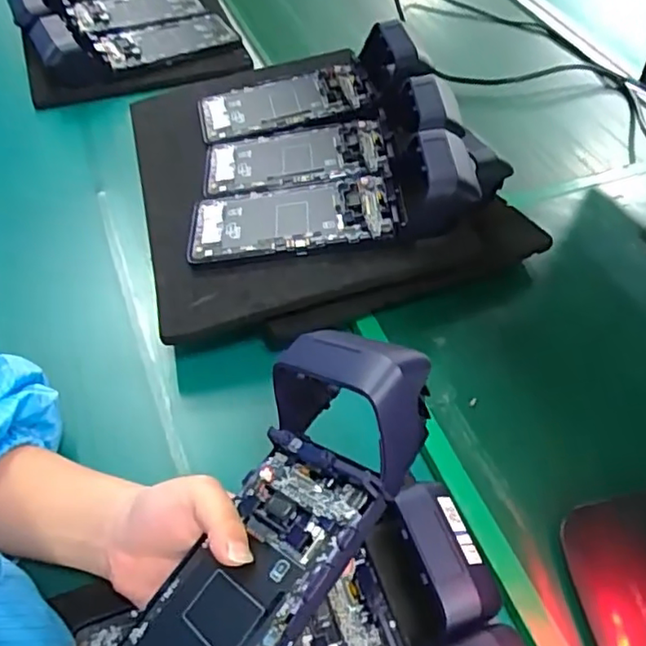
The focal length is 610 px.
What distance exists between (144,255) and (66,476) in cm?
23.9

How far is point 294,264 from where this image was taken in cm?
46.0

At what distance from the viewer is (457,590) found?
0.32 meters

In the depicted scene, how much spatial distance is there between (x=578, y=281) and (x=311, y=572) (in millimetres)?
382

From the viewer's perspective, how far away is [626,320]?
504 mm

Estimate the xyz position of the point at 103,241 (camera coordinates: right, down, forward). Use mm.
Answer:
(-196, -73, 548)

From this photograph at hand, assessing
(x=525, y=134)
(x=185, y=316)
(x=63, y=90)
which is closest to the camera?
(x=185, y=316)

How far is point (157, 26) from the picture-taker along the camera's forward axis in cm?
71.1

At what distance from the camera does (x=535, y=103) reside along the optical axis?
2.411 ft

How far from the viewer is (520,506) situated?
0.38 meters

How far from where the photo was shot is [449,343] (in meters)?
0.47

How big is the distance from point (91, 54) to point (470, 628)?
25.49 inches

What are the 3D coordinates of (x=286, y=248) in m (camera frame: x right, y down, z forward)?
(-0.028, -0.057, 0.464)

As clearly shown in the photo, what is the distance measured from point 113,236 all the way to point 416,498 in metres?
0.36

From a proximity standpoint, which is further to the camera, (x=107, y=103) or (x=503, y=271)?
(x=107, y=103)

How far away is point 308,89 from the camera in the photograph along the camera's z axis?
1.936ft

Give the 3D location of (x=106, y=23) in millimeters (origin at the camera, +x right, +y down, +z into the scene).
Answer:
(-252, -350, 719)

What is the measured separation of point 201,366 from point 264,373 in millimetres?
49

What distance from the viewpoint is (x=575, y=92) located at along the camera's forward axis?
0.75m

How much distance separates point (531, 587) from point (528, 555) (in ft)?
0.06

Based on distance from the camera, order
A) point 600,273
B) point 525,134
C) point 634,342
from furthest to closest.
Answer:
point 525,134, point 600,273, point 634,342

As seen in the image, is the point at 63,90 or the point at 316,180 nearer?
the point at 316,180

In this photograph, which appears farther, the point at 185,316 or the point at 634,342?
the point at 634,342
